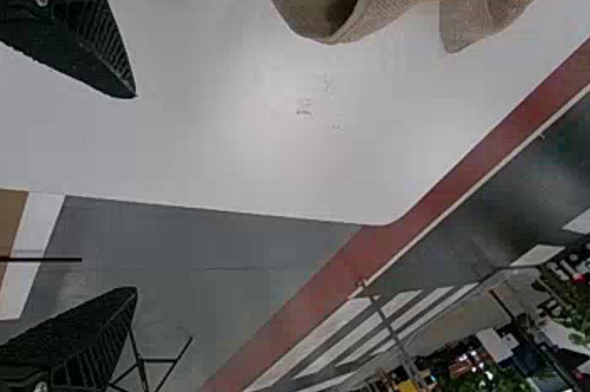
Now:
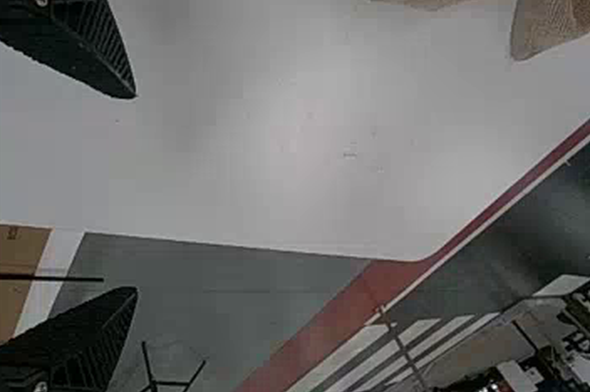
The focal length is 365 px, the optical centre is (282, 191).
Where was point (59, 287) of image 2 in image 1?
[37, 268]
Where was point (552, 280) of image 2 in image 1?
[527, 250]
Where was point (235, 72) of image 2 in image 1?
[178, 23]
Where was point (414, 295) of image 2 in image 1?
[396, 268]
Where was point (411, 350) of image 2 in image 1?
[394, 322]
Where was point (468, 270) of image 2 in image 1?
[447, 243]
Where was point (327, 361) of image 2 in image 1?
[313, 334]
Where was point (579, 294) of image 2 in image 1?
[552, 263]
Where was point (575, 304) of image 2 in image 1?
[549, 272]
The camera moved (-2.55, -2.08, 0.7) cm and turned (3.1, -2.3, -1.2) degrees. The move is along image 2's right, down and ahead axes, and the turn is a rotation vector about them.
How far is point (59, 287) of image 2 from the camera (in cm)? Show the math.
In image 1: (37, 268)
Lens distortion: small
Without the rotation = (37, 268) rotated by (-3.1, 2.3, 1.2) degrees = (53, 282)
Parallax in x = 53 - 59 = -6 px, too small to triangulate
Depth by eye ≈ 132.3 cm
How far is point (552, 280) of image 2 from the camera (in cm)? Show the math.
In image 1: (527, 250)
Lens distortion: small
Without the rotation = (527, 250) rotated by (-3.1, 2.3, 1.2) degrees = (550, 278)
Parallax in x = 550 - 552 = -2 px, too small to triangulate
Depth by eye ≈ 528.2 cm
